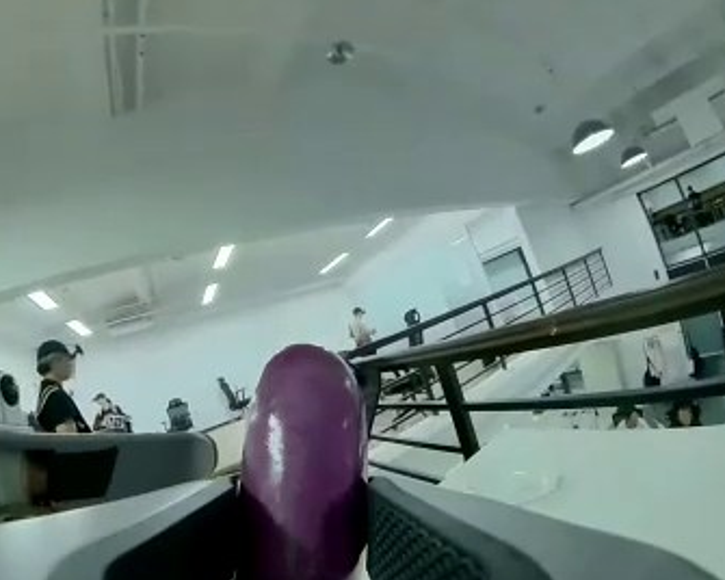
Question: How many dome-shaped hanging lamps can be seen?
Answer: Two lamps

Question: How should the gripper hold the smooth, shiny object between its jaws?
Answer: Grip it firmly enough that it doesn't slip, but gently enough not to bruise or dent it.

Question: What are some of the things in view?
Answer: Purple object, railing, people, lights, chairs, white tabletop

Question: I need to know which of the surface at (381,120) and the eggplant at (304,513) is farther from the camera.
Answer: The surface at (381,120)

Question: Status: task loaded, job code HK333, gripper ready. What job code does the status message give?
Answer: The job code is HK333.

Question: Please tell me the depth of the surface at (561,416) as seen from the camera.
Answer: 14.9 ft

